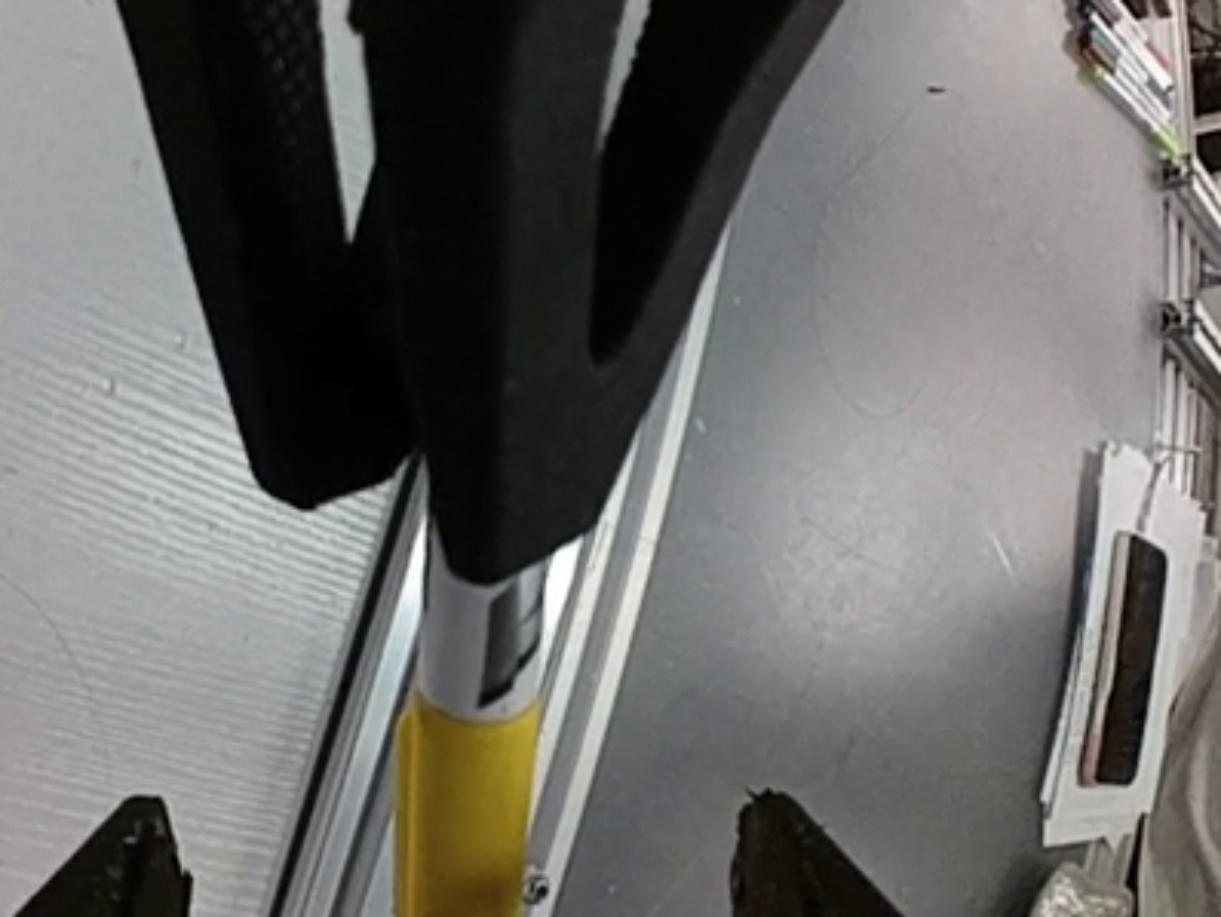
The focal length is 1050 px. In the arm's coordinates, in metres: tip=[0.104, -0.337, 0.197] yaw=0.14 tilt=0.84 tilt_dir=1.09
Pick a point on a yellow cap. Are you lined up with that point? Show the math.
Yellow cap: pixel (458, 774)
Where the gripper would land if it went straight down: (473, 840)
Gap right in the image ≈ -0.010 m
Gap up in the image ≈ 0.010 m
Image right, in the arm's axes = (cos(yaw), sin(yaw)) = (cos(0.14), sin(0.14)) = (0.990, 0.140)
Image up, in the arm's axes = (-sin(yaw), cos(yaw)) = (-0.140, 0.990)
Move = gap right × image right + gap up × image up = -0.010 × (0.990, 0.140) + 0.010 × (-0.140, 0.990) = (-0.011, 0.009) m
Target = tip + move = (0.104, -0.337) + (-0.011, 0.009) = (0.093, -0.328) m
Distance to move = √((-0.011)² + 0.009²) = 0.014 m
Lined up (within 0.02 m)? 0.014 < 0.02, so yes
